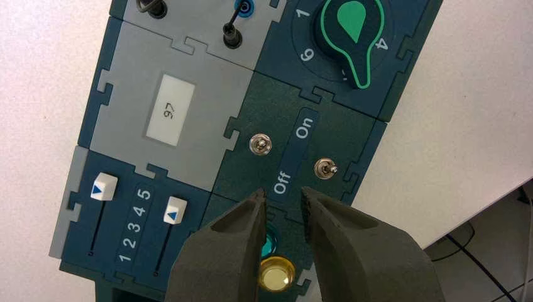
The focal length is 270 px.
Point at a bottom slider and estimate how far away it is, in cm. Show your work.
Pixel: (175, 209)
Edge pixels: (171, 224), (179, 198)
Size in pixels = √((179 - 171)² + (224 - 198)²) = 27 px
Physical size ≈ 1.9 cm
Depth = focal length · physical size / size in pixels = 270 · 1.9 / 27 = 19.0 cm
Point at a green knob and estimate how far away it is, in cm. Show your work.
Pixel: (351, 31)
Edge pixels: (315, 31), (373, 45)
Size in pixels = √((373 - 315)² + (45 - 31)²) = 60 px
Physical size ≈ 4.0 cm
Depth = focal length · physical size / size in pixels = 270 · 4.0 / 60 = 18.0 cm
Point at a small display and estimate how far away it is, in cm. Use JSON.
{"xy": [170, 112], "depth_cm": 20.1}
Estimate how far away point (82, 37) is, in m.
0.27
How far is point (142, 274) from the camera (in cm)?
22.4
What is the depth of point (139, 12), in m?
0.19
